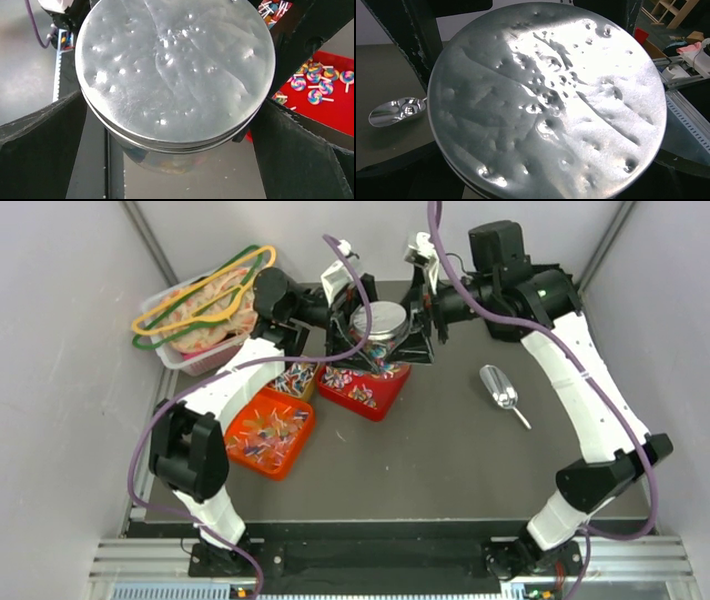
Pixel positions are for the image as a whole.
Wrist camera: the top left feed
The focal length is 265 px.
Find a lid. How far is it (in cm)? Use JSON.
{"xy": [176, 72], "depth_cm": 10.2}
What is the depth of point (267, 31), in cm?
11.4
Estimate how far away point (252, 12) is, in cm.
11.9
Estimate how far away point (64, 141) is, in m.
0.113
